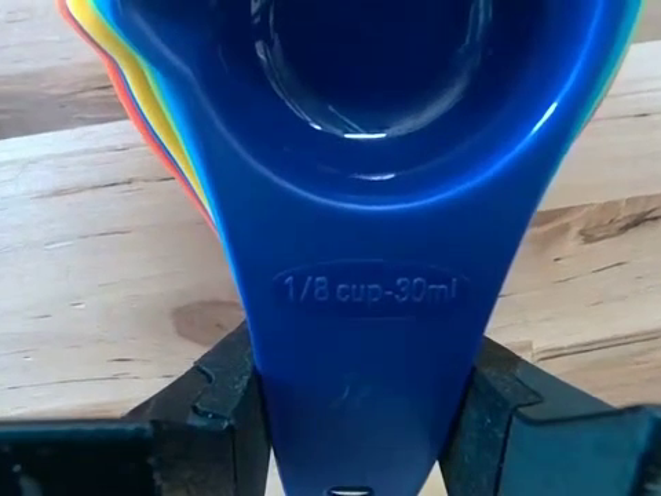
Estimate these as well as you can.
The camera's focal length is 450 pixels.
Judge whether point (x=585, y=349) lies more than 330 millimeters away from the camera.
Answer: no
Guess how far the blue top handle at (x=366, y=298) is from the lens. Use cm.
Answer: Estimated at 6.8 centimeters.
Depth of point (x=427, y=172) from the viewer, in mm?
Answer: Around 63 millimeters.
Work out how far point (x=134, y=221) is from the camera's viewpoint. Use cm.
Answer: It's roughly 12.9 centimeters from the lens.
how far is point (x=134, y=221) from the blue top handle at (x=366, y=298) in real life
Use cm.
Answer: I get 9.0 centimeters.
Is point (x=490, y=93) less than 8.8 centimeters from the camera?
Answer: yes
